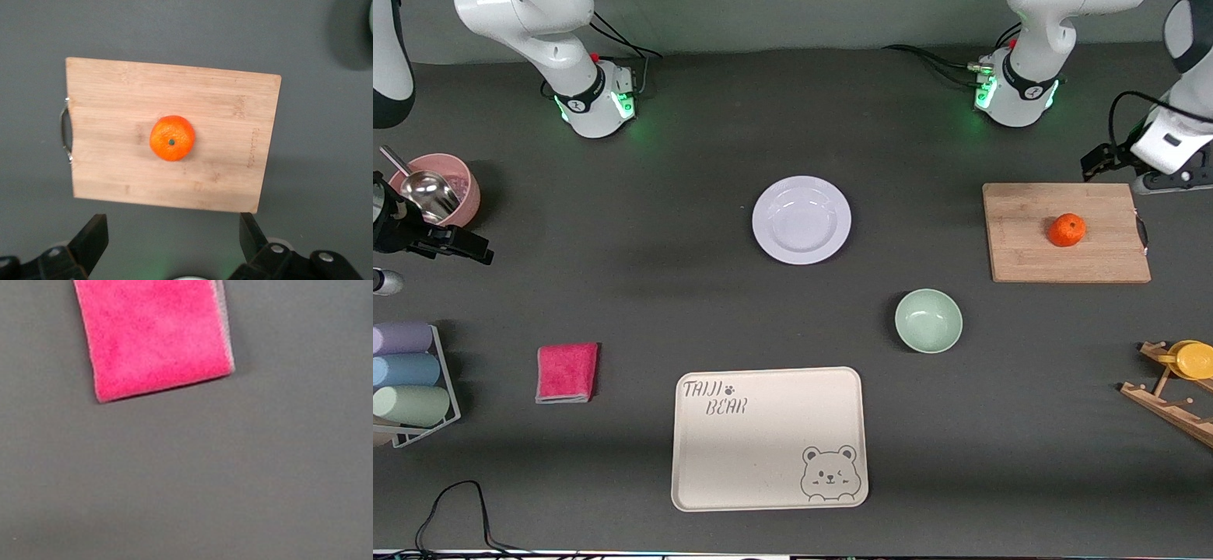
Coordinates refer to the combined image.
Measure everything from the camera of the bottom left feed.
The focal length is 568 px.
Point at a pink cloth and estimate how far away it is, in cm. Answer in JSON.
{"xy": [155, 323], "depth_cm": 47.0}
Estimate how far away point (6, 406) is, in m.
0.512
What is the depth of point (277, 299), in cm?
48.0
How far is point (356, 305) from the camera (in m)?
0.478
